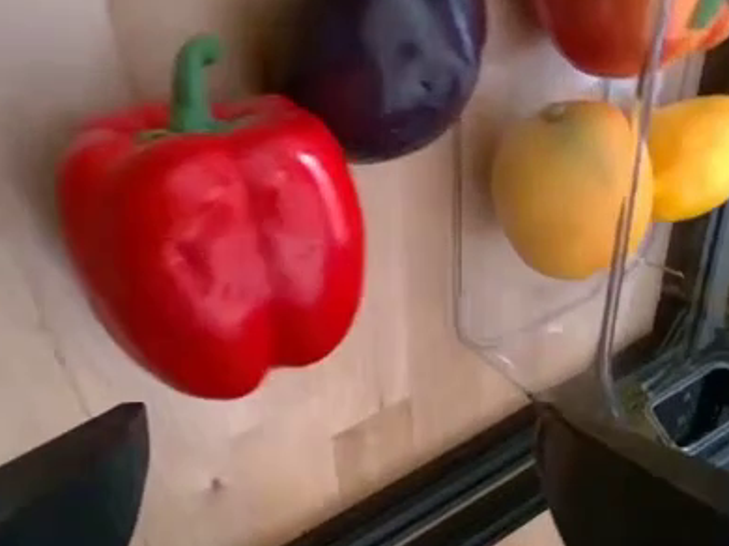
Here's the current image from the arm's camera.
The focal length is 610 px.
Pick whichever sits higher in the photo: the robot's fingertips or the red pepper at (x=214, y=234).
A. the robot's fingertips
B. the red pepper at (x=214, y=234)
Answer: B
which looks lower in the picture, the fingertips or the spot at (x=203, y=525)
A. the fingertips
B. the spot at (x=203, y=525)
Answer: B
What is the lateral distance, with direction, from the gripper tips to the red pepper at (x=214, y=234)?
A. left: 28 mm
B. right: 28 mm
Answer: A
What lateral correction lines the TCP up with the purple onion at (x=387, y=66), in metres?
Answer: right: 0.016 m
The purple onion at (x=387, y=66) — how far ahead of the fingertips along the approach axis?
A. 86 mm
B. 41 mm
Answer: A
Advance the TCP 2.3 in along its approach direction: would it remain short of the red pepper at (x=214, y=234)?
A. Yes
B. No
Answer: B
